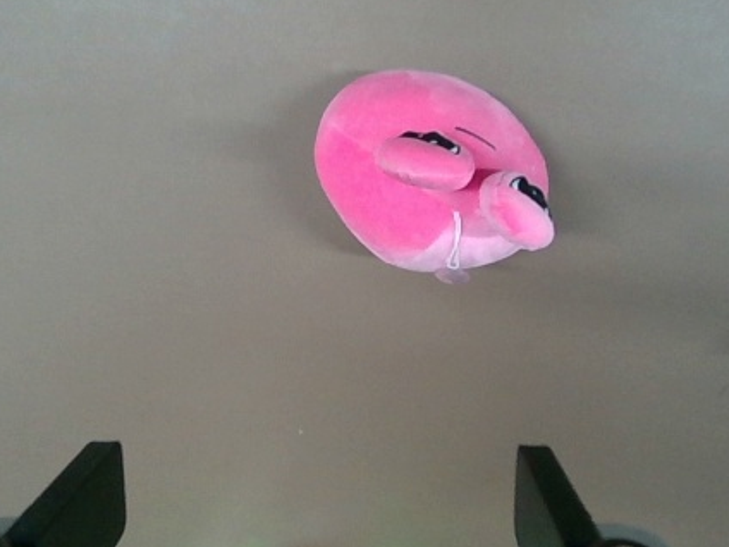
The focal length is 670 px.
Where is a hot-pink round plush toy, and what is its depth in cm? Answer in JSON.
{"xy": [432, 172], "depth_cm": 40.2}
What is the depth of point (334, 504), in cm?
68.3
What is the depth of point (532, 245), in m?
0.426
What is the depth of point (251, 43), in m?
0.564
